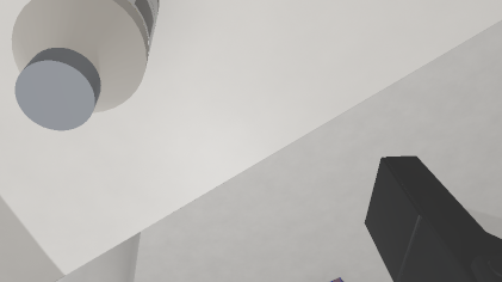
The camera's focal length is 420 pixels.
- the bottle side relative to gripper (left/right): left
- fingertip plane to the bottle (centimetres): 8.4
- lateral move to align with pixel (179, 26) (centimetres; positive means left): -0.3
